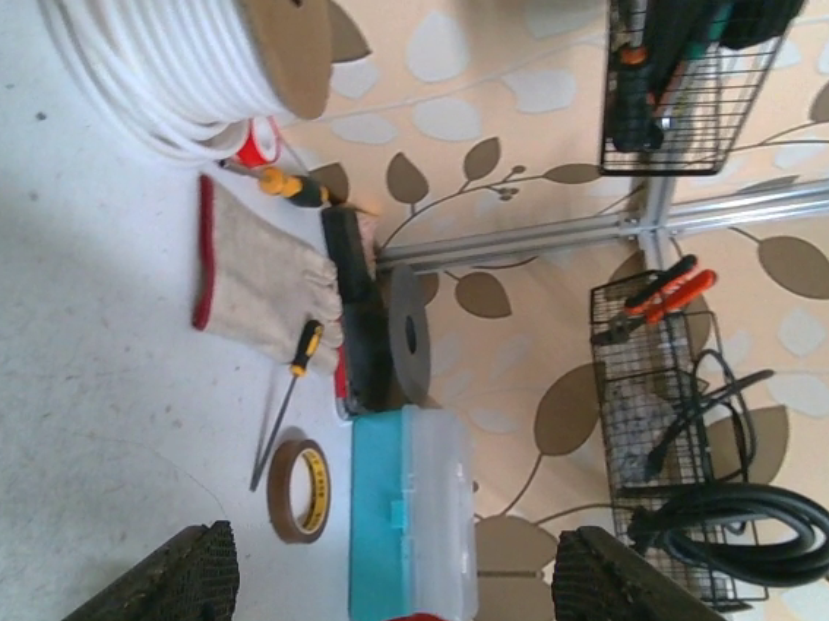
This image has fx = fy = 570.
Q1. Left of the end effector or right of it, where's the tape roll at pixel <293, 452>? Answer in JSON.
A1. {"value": "left"}

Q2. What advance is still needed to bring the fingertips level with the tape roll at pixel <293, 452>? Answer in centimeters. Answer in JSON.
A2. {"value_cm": 36.4}

